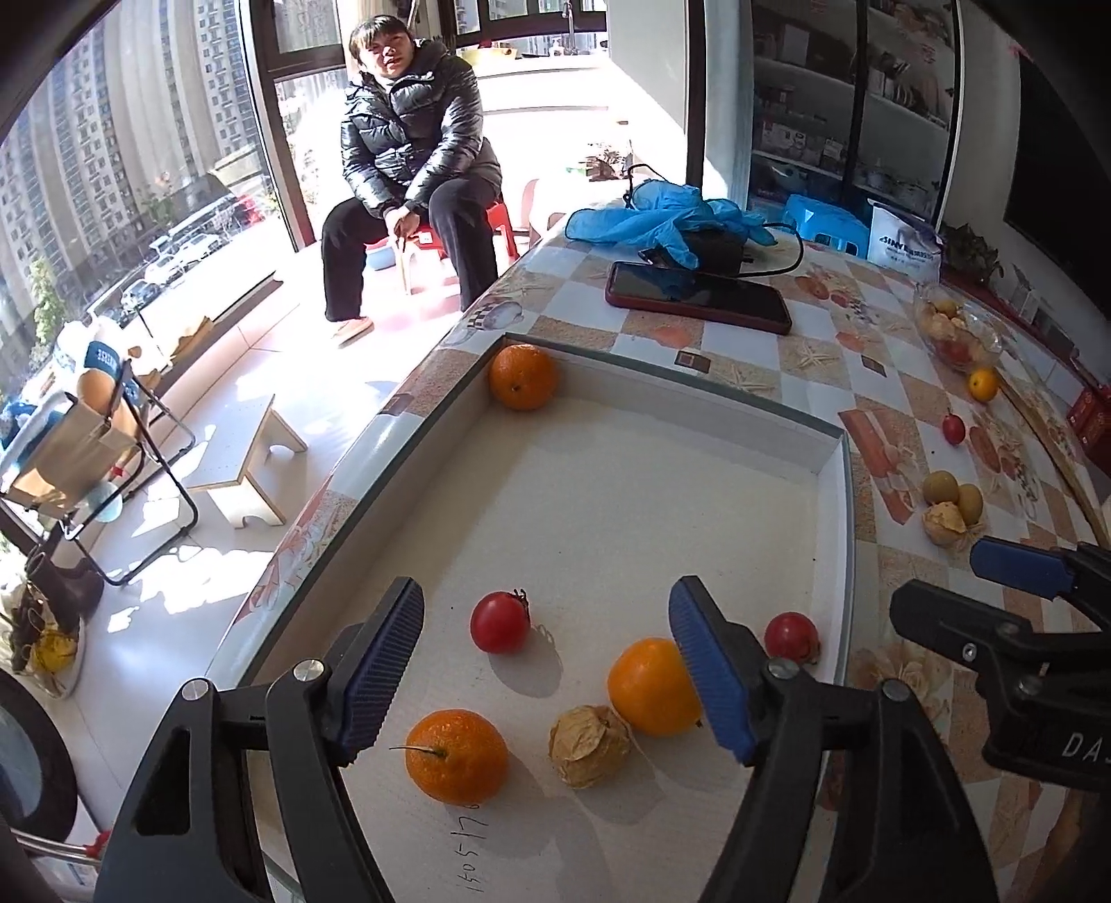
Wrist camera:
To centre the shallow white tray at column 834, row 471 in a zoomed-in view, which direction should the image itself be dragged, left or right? left
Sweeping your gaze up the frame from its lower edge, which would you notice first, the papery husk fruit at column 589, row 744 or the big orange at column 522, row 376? the papery husk fruit
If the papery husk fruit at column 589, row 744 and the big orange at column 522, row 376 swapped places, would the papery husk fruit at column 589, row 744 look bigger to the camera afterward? no
